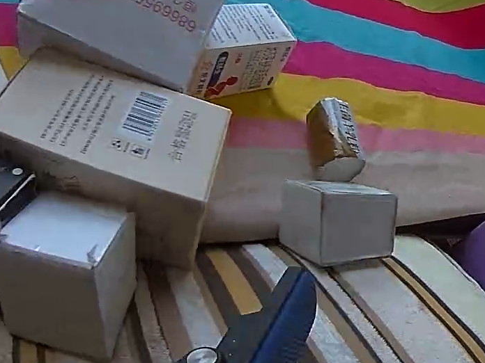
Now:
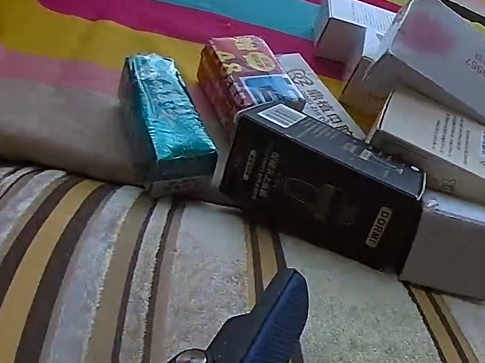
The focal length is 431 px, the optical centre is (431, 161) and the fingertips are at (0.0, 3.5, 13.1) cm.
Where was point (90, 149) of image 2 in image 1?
out of view
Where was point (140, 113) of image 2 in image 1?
out of view
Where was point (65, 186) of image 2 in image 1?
out of view
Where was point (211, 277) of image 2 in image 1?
out of view
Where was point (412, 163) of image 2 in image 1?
[17, 164]
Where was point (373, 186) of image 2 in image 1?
out of view
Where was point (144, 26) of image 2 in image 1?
out of view
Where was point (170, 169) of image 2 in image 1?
out of view
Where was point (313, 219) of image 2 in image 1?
out of view
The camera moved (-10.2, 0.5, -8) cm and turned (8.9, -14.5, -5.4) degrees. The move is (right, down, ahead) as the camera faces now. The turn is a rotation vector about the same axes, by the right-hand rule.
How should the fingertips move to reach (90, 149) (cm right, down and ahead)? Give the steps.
Same point in image 1: out of view, so can't triangulate
Estimated depth ~ 15.8 cm
Right of the camera ~ -16.3 cm
Down from the camera ~ -0.6 cm
From the fingertips = (right, down, depth) - fingertips = (-16.3, -0.6, 15.8) - (0.0, 3.5, 13.1) = (-16.3, -4.1, 2.7) cm
If I closed now, would that point be between the fingertips? no
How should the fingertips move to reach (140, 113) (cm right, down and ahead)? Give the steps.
Same point in image 1: out of view, so can't triangulate
Estimated depth ~ 16.2 cm
Right of the camera ~ -13.2 cm
Down from the camera ~ -2.2 cm
From the fingertips = (right, down, depth) - fingertips = (-13.2, -2.2, 16.2) - (0.0, 3.5, 13.1) = (-13.2, -5.7, 3.1) cm
If I closed now, would that point be between the fingertips? no
